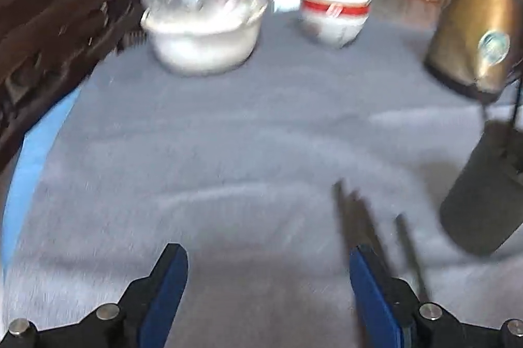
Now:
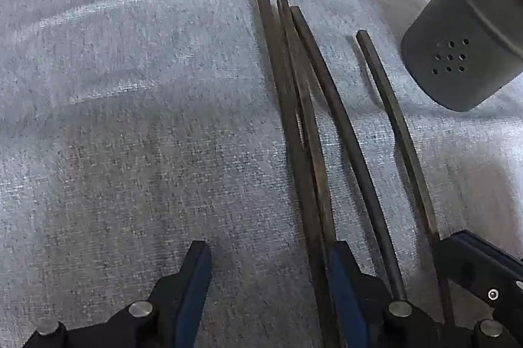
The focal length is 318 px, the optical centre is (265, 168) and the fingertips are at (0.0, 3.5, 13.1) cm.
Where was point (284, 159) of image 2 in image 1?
[352, 304]
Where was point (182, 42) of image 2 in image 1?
[287, 224]
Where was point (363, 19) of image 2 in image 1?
[412, 196]
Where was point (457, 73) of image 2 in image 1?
[480, 226]
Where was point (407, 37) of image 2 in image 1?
[444, 204]
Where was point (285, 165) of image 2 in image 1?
[352, 308]
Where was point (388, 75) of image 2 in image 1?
[428, 239]
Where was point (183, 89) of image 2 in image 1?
[289, 257]
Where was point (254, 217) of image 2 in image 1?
[329, 343]
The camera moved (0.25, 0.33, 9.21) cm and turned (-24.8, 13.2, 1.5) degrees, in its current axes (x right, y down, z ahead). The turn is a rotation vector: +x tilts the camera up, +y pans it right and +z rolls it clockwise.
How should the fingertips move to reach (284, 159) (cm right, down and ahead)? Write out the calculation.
Match in image 1: (352, 304)
Lens distortion: too large to triangulate
Depth by eye ~ 14.6 cm
Right of the camera = (x - centre x) * depth / focal length = (284 - 265) * 14.6 / 318 = 0.9 cm
Down from the camera = (y - centre y) * depth / focal length = (159 - 168) * 14.6 / 318 = -0.4 cm
Offset = (right, down, depth) - fingertips = (0.9, -0.4, 14.6) - (0.0, 3.5, 13.1) = (0.9, -3.9, 1.5) cm
If I closed now, would that point be between the fingertips? no
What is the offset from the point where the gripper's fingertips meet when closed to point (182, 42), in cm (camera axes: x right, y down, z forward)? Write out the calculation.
Match in image 1: (287, 224)
Lens distortion: too large to triangulate
Depth by eye ~ 15.7 cm
Right of the camera ~ -4.5 cm
Down from the camera ~ -6.8 cm
Offset = (right, down, depth) - fingertips = (-4.5, -6.8, 15.7) - (0.0, 3.5, 13.1) = (-4.5, -10.3, 2.6) cm
If I closed now, would that point be between the fingertips? no
